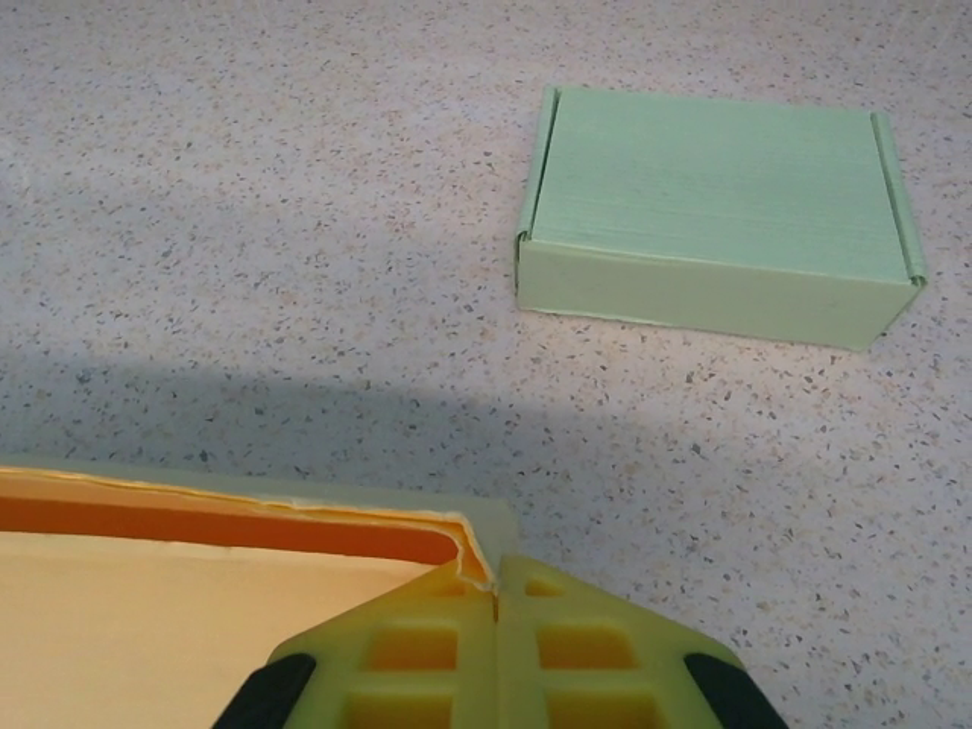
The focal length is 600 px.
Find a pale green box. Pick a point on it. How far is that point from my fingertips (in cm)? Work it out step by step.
Where the fingertips would meet: at (497, 591), depth ≈ 9.3 cm
Pale green box: at (747, 219), depth ≈ 23.2 cm
Ahead = object depth − fingertip depth = 23.2 − 9.3 = 13.9 cm
Right of the fingertips ≈ 10.0 cm
Down from the fingertips ≈ -9.4 cm
Straight-line distance = √(ahead² + right² + down²) = √(13.9² + 10.0² + (-9.4)²) = 19.5 cm
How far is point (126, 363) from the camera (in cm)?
25.5
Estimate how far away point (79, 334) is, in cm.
26.5
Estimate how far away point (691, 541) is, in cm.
20.6
